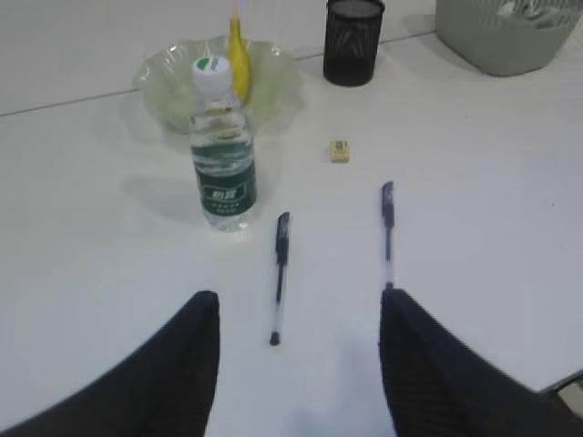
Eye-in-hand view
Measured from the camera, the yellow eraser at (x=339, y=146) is 0.566 m away.
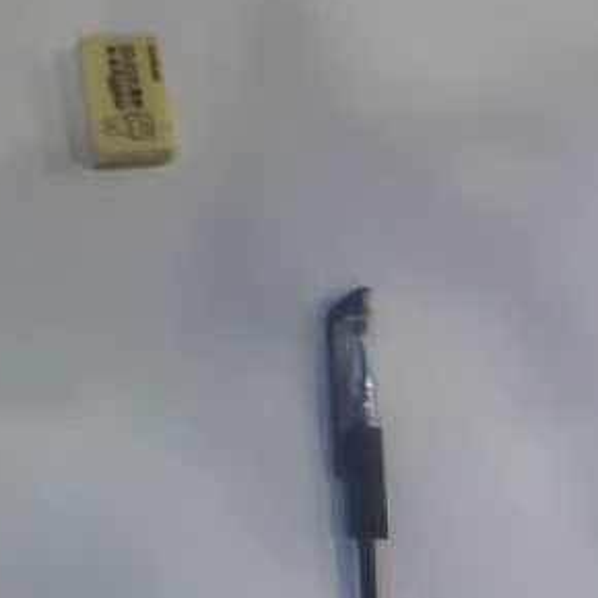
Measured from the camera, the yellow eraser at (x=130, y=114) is 0.269 m away.
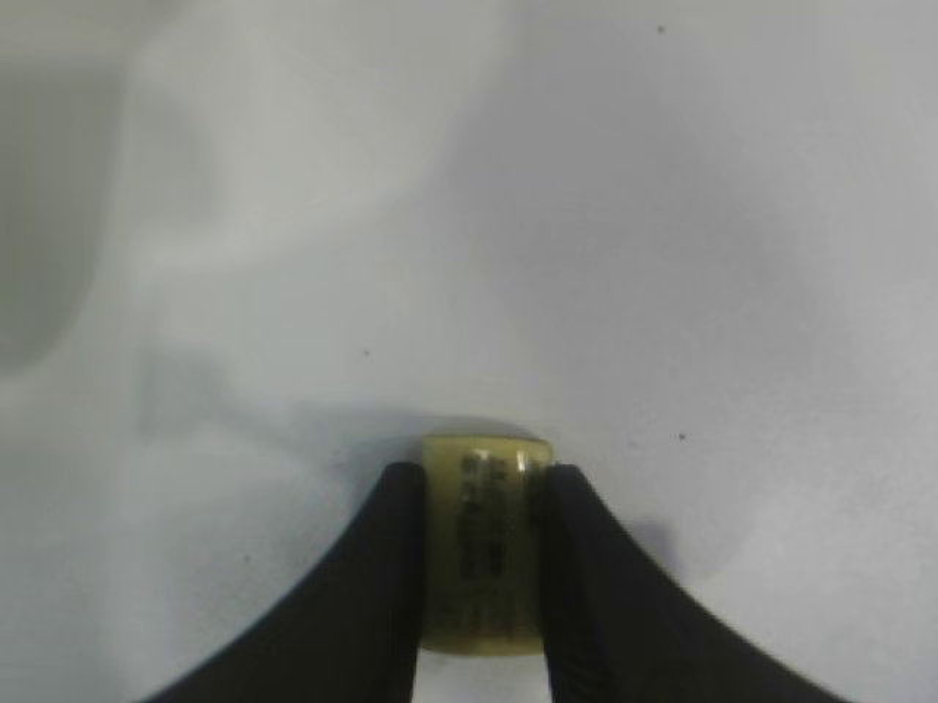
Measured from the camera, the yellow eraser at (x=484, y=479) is 0.110 m away.
